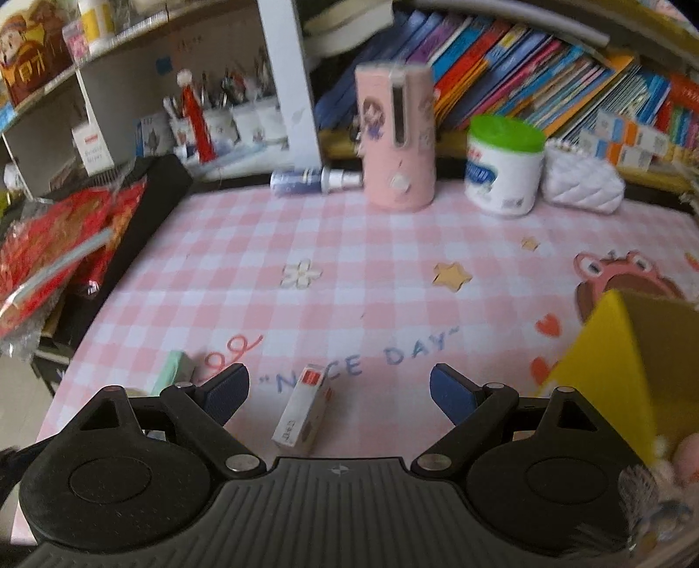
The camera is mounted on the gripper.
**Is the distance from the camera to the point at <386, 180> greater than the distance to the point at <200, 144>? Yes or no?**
no

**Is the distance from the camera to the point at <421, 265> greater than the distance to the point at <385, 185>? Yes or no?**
no

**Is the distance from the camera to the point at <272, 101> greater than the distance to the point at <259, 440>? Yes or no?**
yes

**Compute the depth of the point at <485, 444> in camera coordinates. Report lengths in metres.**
0.063

